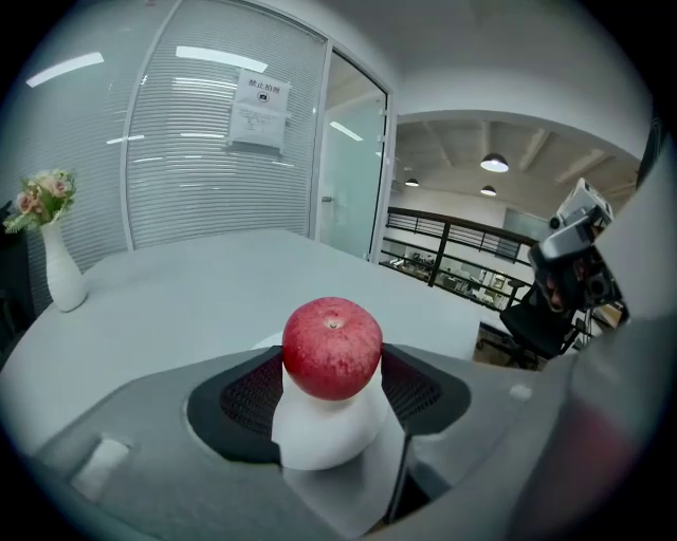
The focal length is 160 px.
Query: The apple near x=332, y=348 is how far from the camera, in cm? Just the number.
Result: 7.7
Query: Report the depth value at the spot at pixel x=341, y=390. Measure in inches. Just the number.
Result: 3.0
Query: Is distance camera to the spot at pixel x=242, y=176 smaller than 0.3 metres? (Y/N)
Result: N
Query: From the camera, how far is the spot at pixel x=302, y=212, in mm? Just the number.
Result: 1087
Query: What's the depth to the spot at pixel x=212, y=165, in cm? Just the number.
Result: 60.9
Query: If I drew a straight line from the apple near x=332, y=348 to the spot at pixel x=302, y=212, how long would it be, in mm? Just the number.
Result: 1126
